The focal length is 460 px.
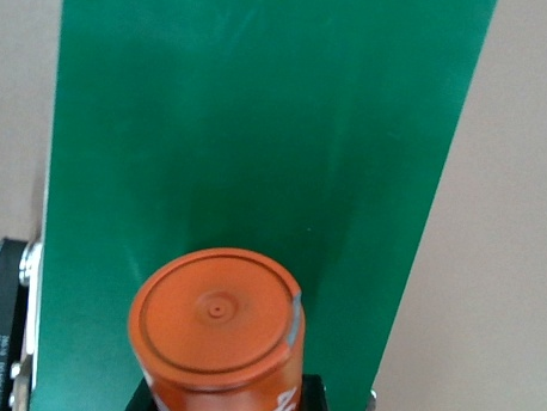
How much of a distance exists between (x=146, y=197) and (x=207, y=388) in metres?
0.085

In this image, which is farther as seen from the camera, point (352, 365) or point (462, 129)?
point (462, 129)

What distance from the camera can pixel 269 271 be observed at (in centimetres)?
13.2

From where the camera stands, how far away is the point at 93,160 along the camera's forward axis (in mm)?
164

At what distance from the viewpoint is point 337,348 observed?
0.656ft

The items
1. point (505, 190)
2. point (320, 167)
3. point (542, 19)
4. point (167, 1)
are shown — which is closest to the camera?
point (167, 1)

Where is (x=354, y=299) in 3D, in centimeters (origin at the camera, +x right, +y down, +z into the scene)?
(3.4, 4.0, 19.4)

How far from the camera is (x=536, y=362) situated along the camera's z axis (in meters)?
0.322

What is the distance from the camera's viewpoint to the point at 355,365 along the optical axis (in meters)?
0.204

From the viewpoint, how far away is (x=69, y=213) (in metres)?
0.168

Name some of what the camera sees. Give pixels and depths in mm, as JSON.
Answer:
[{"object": "orange cylinder", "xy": [222, 375], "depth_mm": 107}]

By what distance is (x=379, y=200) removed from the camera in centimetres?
18.4

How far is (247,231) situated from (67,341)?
0.086 meters

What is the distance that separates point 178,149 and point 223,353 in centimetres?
8.3

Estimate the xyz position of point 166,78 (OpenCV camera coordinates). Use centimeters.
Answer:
(-3.7, -4.4, 16.1)

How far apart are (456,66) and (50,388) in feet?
0.675

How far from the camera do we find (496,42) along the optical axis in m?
0.253

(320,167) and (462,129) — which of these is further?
(462,129)
